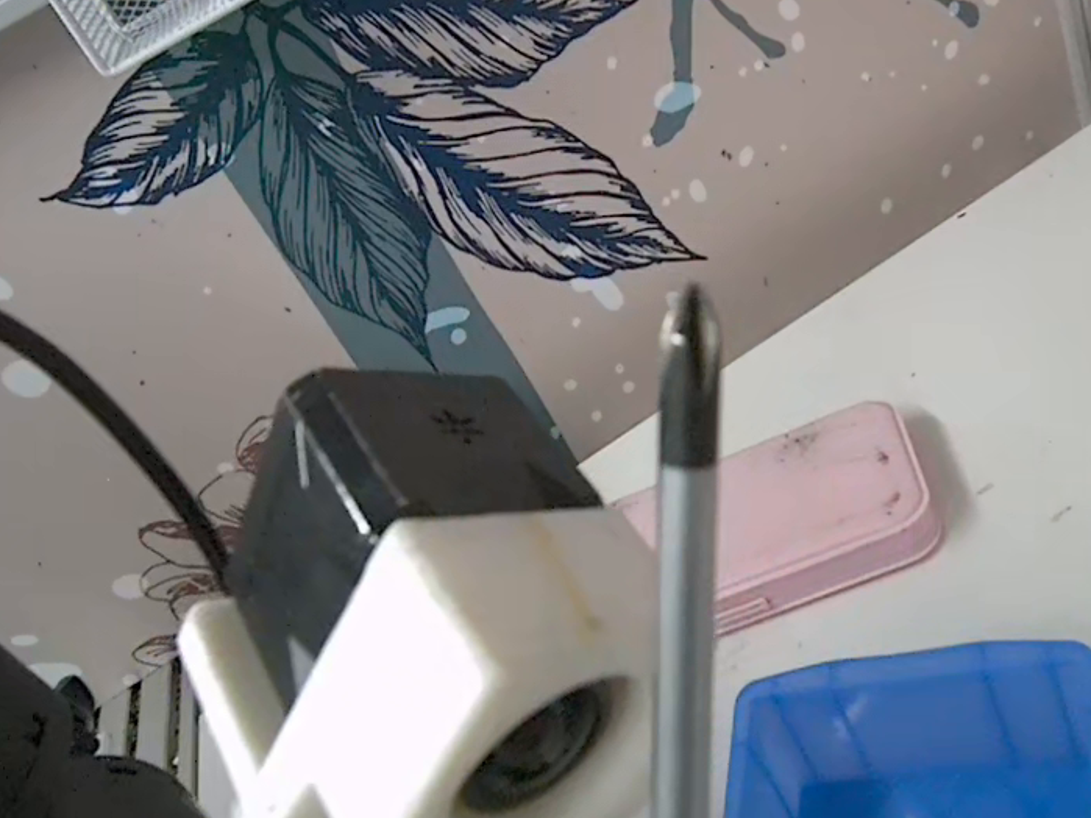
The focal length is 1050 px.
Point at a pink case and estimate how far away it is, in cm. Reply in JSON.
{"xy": [823, 498], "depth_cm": 51.1}
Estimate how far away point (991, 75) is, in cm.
73.6
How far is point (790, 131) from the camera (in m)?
0.700
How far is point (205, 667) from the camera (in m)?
0.126
